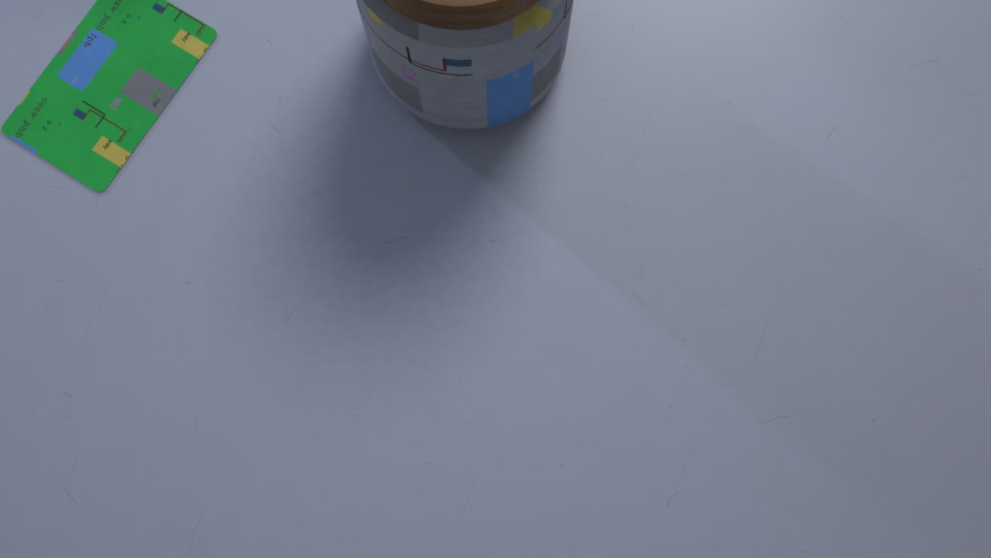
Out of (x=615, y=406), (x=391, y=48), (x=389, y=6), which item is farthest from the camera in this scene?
(x=615, y=406)

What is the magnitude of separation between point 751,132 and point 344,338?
0.191m

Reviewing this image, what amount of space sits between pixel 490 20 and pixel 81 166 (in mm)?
197

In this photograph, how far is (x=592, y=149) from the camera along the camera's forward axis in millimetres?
430

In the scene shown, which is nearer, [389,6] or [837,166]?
[389,6]

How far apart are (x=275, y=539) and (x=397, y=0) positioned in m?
0.209

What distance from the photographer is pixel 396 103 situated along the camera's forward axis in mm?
435

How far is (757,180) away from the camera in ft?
1.402

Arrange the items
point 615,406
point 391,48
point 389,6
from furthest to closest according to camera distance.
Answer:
point 615,406 > point 391,48 > point 389,6

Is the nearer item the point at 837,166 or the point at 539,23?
the point at 539,23

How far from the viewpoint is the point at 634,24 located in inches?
17.41

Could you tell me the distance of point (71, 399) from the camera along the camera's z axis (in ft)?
1.340

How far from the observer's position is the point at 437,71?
371 millimetres

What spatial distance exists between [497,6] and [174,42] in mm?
176

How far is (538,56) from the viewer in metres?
0.380

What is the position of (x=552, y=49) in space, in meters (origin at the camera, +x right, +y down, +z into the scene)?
(0.022, -0.088, 0.389)

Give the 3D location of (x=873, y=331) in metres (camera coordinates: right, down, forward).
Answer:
(0.153, 0.021, 0.414)

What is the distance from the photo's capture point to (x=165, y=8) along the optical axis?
0.443 m

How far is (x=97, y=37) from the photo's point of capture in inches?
17.33

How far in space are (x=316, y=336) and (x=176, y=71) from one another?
0.429 feet

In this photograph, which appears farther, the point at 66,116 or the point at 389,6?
the point at 66,116

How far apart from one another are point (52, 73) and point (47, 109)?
0.054 feet

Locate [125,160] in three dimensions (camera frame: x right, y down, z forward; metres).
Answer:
(-0.155, -0.050, 0.429)
